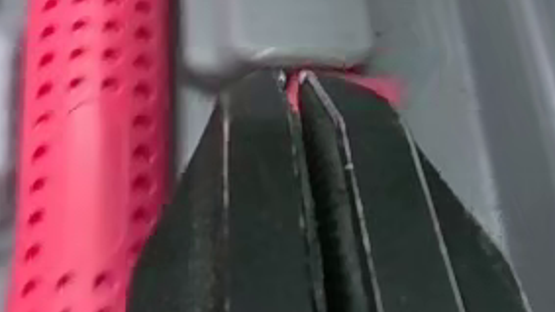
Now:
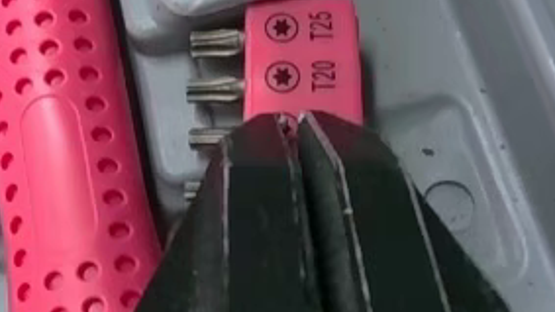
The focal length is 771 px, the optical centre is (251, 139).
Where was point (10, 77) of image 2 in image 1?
[63, 73]
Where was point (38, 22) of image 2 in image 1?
[103, 29]
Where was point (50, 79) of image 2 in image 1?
[103, 86]
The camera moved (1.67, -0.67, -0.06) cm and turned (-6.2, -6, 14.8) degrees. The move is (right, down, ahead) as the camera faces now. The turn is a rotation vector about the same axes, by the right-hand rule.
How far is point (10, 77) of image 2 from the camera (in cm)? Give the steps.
Same point in image 1: (63, 73)
Lens distortion: small
Without the rotation = (63, 73) rotated by (6.2, 6, -14.8) degrees = (123, 31)
Shift in x = 123 − 10 = 113 px
Pixels from centre = 123 − 251 = -128 px
Depth = (focal length × move right − pixels from centre × move ahead) ÷ shift = (771 × 1.67 − (-128) × (-0.06)) ÷ 113 = (1287.57 − 7.68) ÷ 113 = 1279.89 ÷ 113 = 11.3 cm
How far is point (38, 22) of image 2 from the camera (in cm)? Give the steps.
Same point in image 1: (103, 29)
Lens distortion: small
Without the rotation = (103, 29) rotated by (6.2, 6, -14.8) degrees = (149, -23)
Shift in x = 149 − 38 = 111 px
Pixels from centre = 149 − 251 = -102 px
Depth = (focal length × move right − pixels from centre × move ahead) ÷ shift = (771 × 1.67 − (-102) × (-0.06)) ÷ 111 = (1287.57 − 6.12) ÷ 111 = 1281.45 ÷ 111 = 11.5 cm
